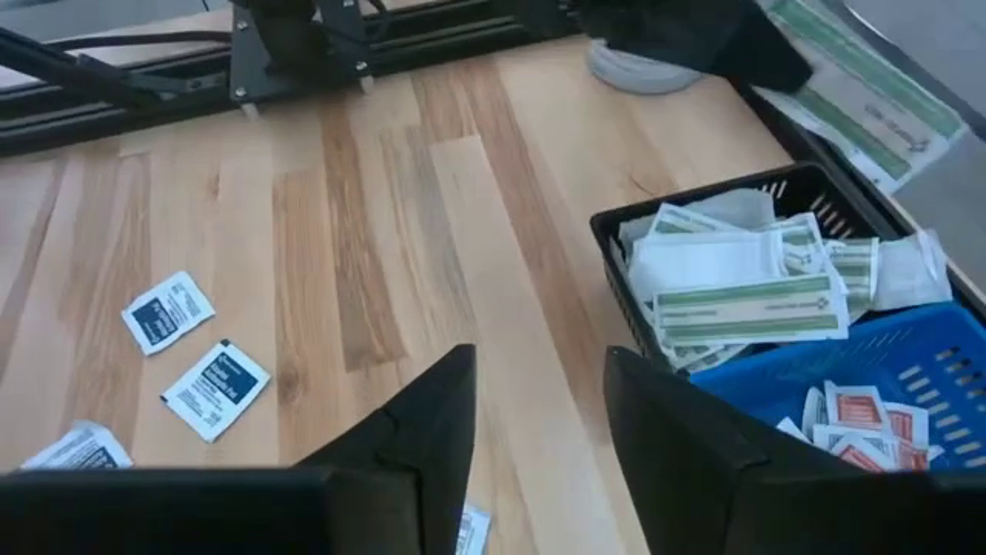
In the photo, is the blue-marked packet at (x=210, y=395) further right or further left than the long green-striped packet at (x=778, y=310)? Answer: left
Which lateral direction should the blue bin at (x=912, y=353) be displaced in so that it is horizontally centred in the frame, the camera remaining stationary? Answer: left
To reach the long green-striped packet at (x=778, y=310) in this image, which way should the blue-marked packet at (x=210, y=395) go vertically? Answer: up
